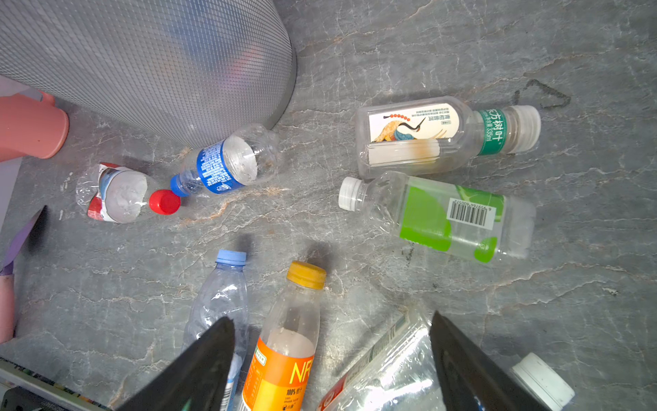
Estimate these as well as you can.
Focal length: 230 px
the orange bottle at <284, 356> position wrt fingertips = 41mm to the left, then 124mm down, then 64mm forward
